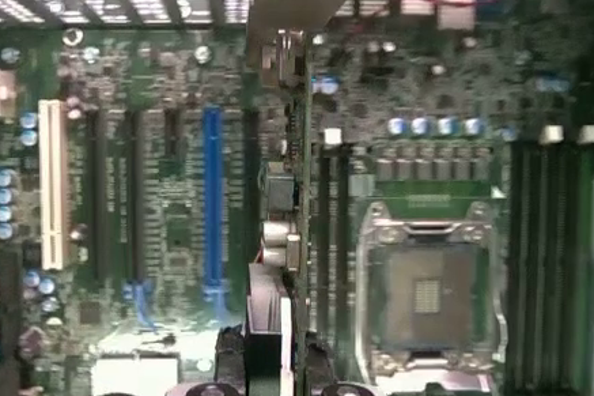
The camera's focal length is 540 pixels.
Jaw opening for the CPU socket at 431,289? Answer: 3.1 inches
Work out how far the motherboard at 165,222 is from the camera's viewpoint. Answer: 11.2 inches
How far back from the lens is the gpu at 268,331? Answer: 5.1 inches
